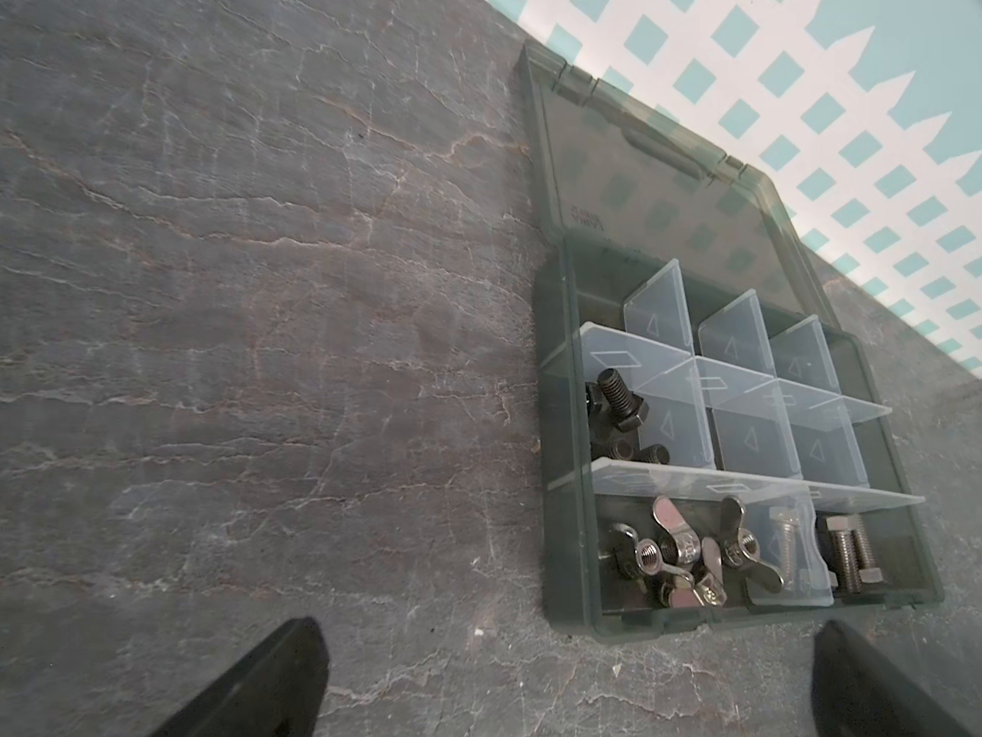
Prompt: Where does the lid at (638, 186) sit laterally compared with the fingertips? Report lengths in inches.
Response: 2.7 in to the right

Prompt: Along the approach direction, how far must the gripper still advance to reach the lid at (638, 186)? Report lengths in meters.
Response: 0.373 m

